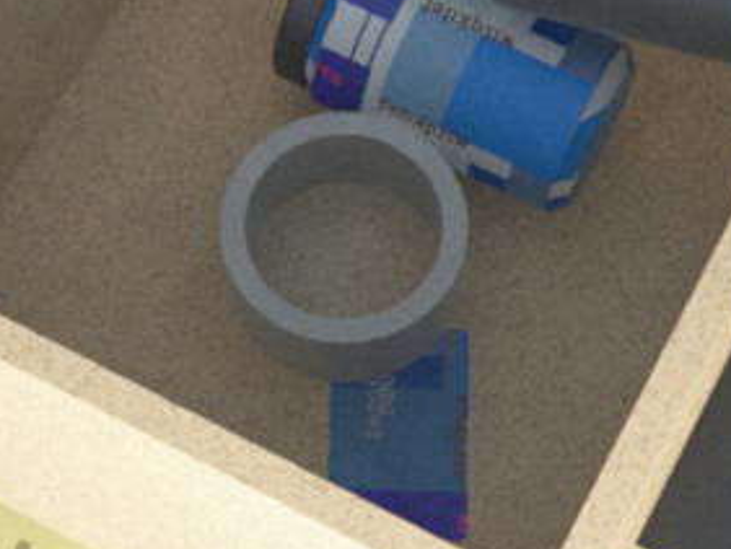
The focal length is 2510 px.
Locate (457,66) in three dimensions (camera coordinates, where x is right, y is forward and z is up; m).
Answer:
(0.035, 0.955, 0.079)

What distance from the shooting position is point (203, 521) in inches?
32.24

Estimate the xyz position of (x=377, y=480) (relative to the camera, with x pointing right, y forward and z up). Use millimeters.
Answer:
(4, 970, -79)

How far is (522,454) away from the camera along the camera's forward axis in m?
0.974

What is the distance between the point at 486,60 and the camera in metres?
0.954

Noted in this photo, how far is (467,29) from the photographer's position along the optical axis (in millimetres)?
958

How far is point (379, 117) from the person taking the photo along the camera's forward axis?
971 millimetres

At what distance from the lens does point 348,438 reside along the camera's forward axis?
0.976 metres

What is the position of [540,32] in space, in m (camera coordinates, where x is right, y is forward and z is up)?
(0.067, 0.960, 0.092)

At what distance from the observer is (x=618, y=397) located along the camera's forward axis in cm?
98.2

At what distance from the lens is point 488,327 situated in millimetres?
993

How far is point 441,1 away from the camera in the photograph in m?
0.963
